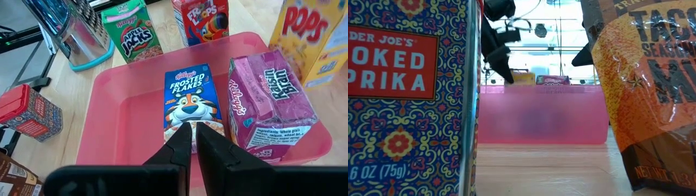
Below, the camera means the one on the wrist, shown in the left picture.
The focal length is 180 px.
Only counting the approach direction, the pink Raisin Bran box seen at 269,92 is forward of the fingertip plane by 2.7 centimeters.
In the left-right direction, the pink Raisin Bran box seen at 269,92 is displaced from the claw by 5.9 centimeters to the right.
